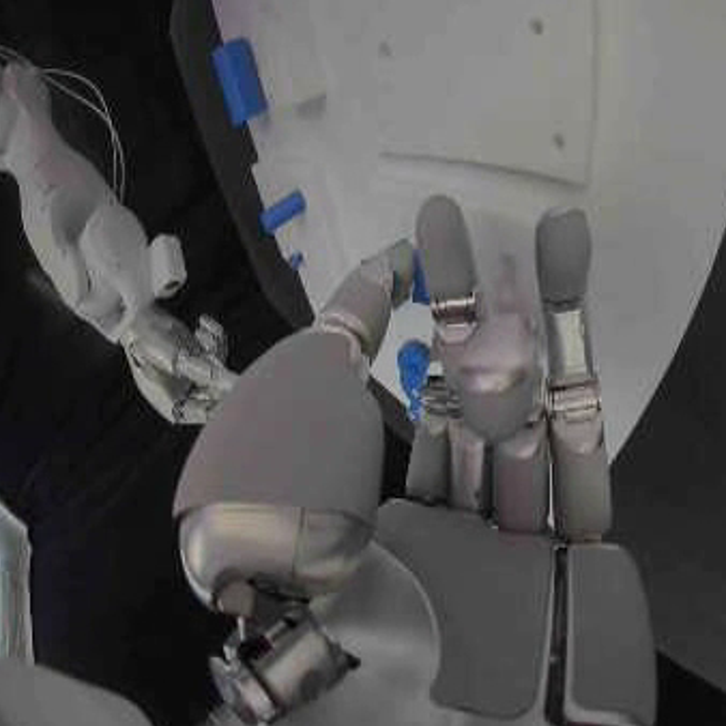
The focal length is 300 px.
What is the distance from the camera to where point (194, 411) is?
1.008 feet

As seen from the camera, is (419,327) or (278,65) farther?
(419,327)

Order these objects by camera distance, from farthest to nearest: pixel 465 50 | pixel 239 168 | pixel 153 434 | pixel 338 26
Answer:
pixel 153 434 → pixel 239 168 → pixel 338 26 → pixel 465 50

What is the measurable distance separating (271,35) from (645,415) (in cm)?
28.0

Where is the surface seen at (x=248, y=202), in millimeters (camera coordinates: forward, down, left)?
(368, -172, 162)

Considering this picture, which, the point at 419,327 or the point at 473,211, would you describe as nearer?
the point at 473,211

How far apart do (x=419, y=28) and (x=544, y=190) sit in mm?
76

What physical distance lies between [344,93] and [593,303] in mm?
157

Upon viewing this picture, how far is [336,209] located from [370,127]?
7.2 cm

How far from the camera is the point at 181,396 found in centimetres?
30.6

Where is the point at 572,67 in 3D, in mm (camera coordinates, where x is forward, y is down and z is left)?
(60, -77, -66)

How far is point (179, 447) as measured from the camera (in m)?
0.96

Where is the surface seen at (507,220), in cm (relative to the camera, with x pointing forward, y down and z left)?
(10.9, -4.8, -6.1)

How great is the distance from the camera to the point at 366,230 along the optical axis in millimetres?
194

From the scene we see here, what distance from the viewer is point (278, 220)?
0.21 m

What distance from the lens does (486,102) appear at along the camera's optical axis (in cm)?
8.9

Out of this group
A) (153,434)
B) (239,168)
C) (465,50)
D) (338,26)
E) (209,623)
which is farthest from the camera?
(153,434)

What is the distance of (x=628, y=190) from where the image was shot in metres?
0.07

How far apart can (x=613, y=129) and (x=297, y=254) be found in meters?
0.27

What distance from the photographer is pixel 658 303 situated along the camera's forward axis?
7.7 centimetres

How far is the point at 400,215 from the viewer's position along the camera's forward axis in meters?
0.16

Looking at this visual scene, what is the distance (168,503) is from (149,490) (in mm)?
130
